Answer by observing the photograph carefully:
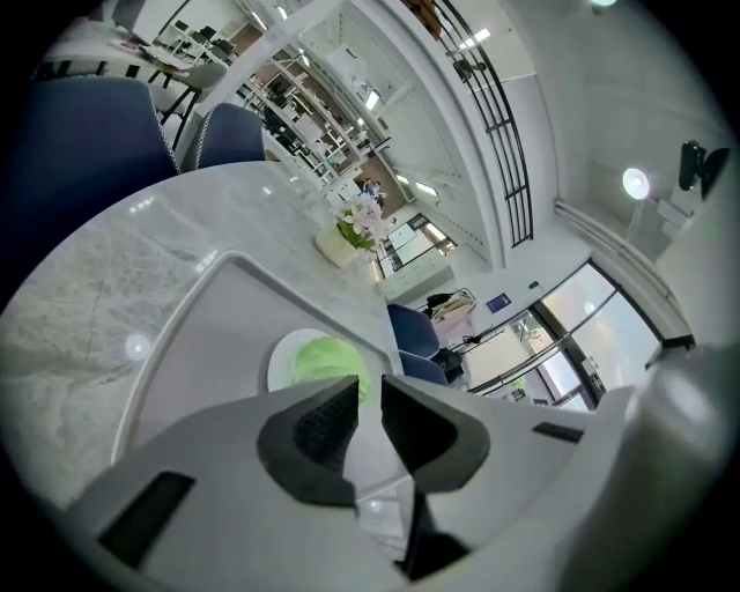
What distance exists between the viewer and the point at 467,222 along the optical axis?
137.65 inches

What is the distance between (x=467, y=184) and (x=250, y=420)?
334.1 centimetres

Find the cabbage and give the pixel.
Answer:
(324,355)

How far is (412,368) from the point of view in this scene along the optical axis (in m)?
0.54

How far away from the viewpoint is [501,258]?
3111 millimetres

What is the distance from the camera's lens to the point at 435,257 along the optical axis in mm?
4034

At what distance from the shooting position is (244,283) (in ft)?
0.65

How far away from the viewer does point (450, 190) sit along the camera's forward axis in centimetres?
326.6

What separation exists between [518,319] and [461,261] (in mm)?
1818

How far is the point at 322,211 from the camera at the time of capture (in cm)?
70.1

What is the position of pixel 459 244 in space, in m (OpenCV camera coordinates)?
(2.296, -1.204, 4.115)

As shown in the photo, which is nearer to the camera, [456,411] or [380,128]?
[456,411]

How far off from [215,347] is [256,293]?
0.304 feet

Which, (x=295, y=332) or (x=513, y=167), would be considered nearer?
(x=295, y=332)

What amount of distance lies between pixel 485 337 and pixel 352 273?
308.6cm

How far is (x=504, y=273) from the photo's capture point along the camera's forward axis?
10.090 feet

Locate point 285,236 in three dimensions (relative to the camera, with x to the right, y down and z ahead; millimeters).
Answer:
(-192, -124, 363)

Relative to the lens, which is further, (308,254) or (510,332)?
(510,332)
